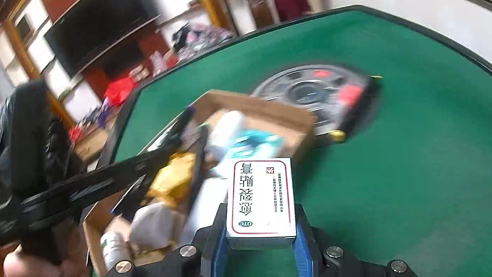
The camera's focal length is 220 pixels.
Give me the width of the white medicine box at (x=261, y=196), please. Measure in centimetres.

about 3.2 centimetres

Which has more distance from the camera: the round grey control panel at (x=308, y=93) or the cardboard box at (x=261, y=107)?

the round grey control panel

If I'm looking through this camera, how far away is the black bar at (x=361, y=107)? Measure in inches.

about 10.6 inches

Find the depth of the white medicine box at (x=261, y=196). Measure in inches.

about 4.2 inches

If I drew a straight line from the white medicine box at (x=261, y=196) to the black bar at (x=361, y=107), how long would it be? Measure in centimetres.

about 23.1 centimetres

